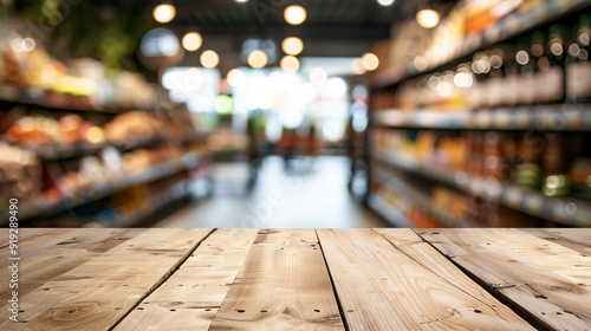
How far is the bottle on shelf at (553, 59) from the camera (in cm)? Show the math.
Edges: (553, 25), (549, 101)
Physical size: about 36.1 cm
Size in the image = sqrt((553 - 549)^2 + (101 - 25)^2) = 76 px
Focal length: about 560 px
Depth = focal length * physical size / size in the image = 560 * 36.1 / 76 = 266.0 cm
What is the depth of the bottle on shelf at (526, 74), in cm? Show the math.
Edges: (524, 37), (527, 103)
Physical size: about 35.9 cm
Size in the image = sqrt((527 - 524)^2 + (103 - 37)^2) = 66 px
Depth = focal length * physical size / size in the image = 560 * 35.9 / 66 = 304.6 cm
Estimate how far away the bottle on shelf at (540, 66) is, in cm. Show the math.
Edges: (538, 31), (541, 102)
Physical size: about 36.9 cm
Size in the image = sqrt((541 - 538)^2 + (102 - 31)^2) = 71 px
Depth = focal length * physical size / size in the image = 560 * 36.9 / 71 = 291.0 cm
